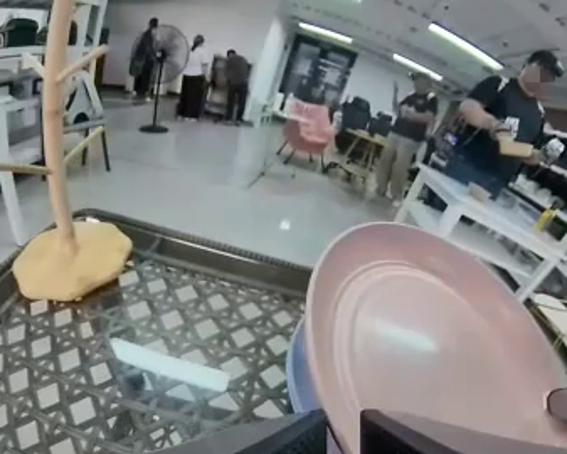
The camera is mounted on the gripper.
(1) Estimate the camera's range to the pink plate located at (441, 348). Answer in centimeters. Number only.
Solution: 13.7
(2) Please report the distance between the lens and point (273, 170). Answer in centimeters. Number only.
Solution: 307.5
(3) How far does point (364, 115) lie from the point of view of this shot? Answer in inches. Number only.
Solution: 141.5
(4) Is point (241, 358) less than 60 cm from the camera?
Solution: Yes
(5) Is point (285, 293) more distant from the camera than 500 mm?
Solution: No
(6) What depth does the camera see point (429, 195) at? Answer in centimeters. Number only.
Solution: 145.1
